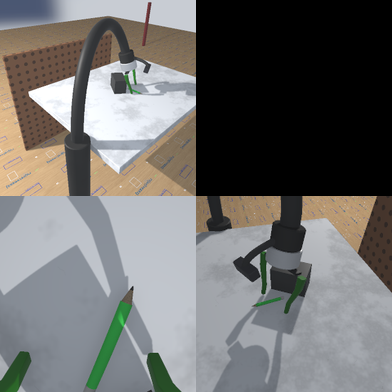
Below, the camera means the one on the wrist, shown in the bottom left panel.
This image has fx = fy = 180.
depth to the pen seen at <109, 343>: 11.6 centimetres
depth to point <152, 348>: 12.2 centimetres
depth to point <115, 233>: 12.2 centimetres
